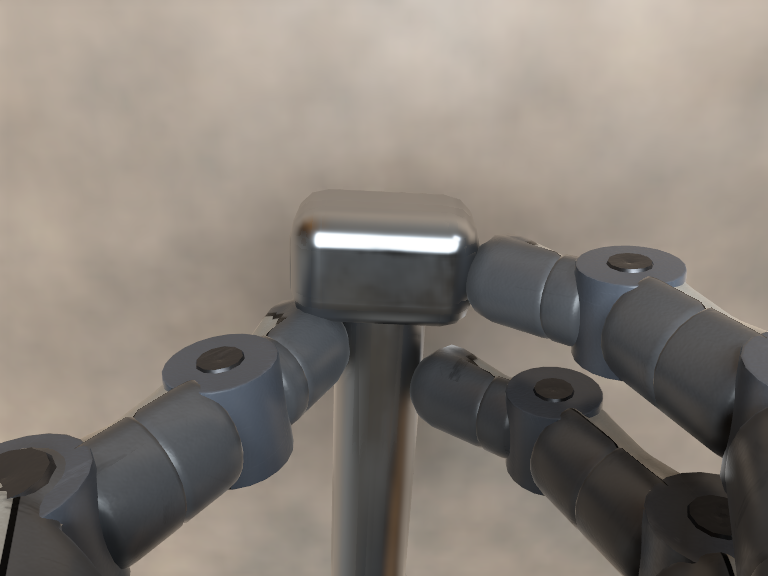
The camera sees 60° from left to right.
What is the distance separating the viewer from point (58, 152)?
0.658 ft

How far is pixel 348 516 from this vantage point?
0.473 ft

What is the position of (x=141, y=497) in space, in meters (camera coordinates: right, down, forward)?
(-0.031, 0.027, 0.086)

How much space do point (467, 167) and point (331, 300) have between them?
9.6cm

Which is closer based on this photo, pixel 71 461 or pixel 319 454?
pixel 71 461

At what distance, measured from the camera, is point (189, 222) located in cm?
20.8

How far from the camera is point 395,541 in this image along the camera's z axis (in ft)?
0.486

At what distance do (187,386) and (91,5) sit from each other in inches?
5.36

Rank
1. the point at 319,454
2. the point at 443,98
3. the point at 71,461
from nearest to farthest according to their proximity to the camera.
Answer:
the point at 71,461 → the point at 443,98 → the point at 319,454

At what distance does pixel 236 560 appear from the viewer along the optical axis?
266mm

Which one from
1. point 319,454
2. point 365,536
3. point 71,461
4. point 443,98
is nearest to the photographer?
point 71,461

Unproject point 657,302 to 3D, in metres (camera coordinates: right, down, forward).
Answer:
(0.037, 0.002, 0.090)

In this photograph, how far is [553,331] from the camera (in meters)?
0.107

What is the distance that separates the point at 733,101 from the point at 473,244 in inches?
4.69

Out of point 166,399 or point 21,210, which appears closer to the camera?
point 166,399

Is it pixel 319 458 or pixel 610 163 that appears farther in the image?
pixel 319 458

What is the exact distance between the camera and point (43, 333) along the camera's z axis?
0.226 m

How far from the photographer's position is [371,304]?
0.385 feet

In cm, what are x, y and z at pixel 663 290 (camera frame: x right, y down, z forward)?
(3.8, 0.0, 9.1)

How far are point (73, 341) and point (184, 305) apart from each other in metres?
0.043

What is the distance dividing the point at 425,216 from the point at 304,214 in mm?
21

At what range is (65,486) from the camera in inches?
3.12

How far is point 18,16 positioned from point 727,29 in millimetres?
195
